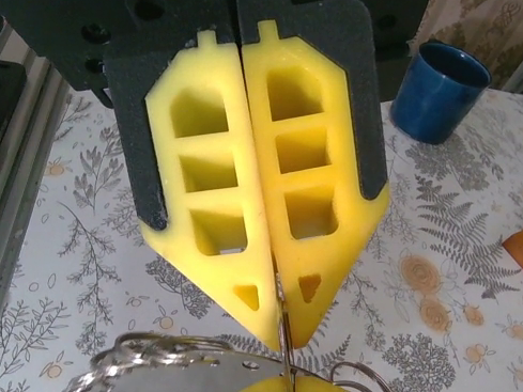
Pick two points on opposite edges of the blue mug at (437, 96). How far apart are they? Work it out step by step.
Actual size ≈ 11.7 cm
Edge pixels: (414, 138), (462, 51)
Apparent size = sqrt((462 - 414)^2 + (138 - 51)^2) = 99 px
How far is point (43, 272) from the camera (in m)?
0.285
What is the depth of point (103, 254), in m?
0.306
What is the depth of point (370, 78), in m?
0.087
